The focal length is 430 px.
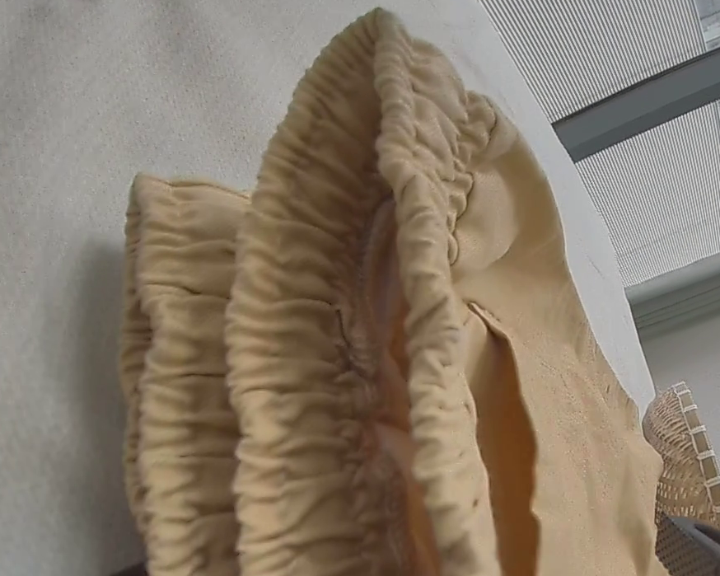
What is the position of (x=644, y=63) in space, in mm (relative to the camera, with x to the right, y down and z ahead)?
(846, -724, 1049)

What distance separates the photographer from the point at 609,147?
120.0 centimetres

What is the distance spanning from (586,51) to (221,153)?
135.0 cm

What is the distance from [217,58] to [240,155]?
1.33 inches

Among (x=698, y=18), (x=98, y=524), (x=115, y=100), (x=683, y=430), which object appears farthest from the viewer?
(x=698, y=18)

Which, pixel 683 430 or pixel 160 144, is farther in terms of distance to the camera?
pixel 683 430

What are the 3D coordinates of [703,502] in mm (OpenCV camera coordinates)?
(337, 217, 306)

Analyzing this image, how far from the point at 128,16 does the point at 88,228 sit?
6.2cm

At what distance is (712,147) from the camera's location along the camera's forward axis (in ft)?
3.657

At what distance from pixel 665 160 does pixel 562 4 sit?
2.131 feet

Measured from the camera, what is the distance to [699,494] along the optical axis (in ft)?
1.026

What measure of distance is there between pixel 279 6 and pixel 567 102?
1.346m

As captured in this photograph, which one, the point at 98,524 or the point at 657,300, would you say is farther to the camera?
the point at 657,300

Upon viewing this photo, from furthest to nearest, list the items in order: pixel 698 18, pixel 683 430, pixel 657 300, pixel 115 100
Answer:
pixel 657 300 → pixel 698 18 → pixel 683 430 → pixel 115 100

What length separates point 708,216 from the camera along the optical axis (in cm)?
133.2

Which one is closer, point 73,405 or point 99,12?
point 73,405

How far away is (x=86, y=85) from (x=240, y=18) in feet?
0.231

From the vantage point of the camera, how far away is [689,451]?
33.9 cm

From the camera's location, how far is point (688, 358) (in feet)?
5.233

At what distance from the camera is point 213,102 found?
0.372ft

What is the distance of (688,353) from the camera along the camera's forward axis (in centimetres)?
160.3

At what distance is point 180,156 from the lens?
0.327 ft

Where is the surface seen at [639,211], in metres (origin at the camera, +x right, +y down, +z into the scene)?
(1.036, -0.306, 1.372)
